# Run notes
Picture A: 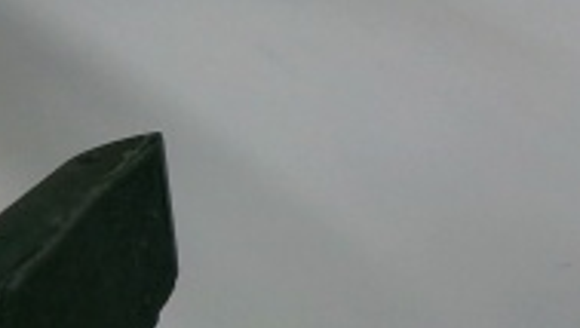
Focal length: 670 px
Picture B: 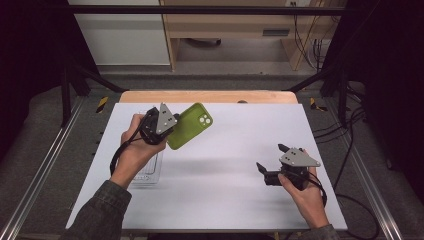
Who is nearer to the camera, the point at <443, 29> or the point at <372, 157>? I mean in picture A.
The point at <372, 157> is nearer.

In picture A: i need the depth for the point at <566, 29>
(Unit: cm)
It's roughly 32.7 centimeters from the lens.

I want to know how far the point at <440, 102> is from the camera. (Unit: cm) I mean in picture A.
It's roughly 28.1 centimeters from the lens.

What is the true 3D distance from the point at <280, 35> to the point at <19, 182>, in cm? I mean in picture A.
My estimate is 12.5 centimeters.

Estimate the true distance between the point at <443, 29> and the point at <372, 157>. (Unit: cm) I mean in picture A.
Around 9.9 centimeters.

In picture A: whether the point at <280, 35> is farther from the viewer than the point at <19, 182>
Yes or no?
yes

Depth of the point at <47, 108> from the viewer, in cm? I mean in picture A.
Looks like 26.6 centimeters.

